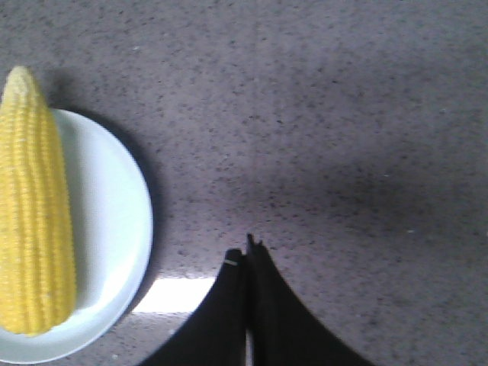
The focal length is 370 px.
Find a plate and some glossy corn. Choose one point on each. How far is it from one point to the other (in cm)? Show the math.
Plate: pixel (109, 194), depth ≈ 29.0 cm
Glossy corn: pixel (38, 286), depth ≈ 24.5 cm
Difference across the image ≈ 6.4 cm
Depth difference = 29.0 − 24.5 = 4.5 cm
Distance = √(difference across the image² + depth difference²) = √(6.4² + 4.5²) = 7.8 cm
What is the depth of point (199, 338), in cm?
6.9
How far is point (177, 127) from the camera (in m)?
0.294
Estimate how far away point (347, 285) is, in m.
0.270
